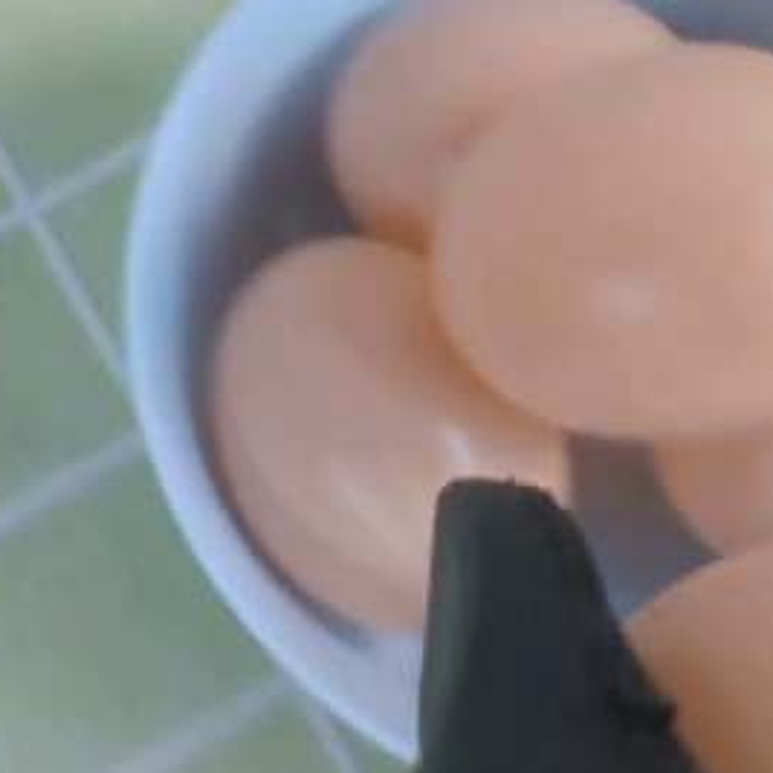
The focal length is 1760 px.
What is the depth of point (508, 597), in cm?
9.9
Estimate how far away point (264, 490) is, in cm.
23.1
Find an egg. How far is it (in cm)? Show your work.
Position in the image: (348, 412)
Edges: (243, 526), (456, 356)
Size in the image = √((456 - 243)² + (526 - 356)²) = 273 px
Real size ≈ 3.6 cm
Distance from the camera = focal length × real size / size in the image = 1760 × 3.6 / 273 = 23.2 cm
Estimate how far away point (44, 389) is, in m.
0.28
